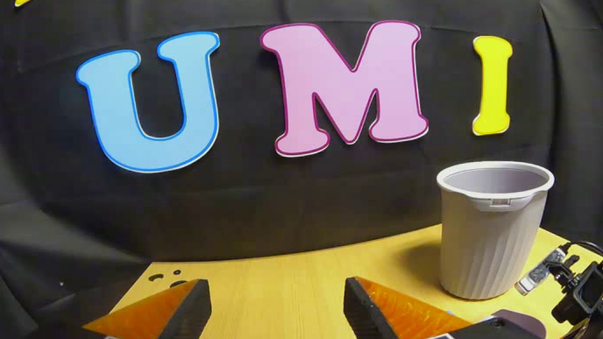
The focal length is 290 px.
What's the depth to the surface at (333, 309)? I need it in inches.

around 20.2 in

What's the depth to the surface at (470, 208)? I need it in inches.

around 16.0 in

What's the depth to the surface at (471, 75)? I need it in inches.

around 24.2 in

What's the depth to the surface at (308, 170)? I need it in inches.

around 24.7 in

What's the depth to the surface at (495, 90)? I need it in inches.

around 25.3 in

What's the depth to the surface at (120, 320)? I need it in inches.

around 3.3 in

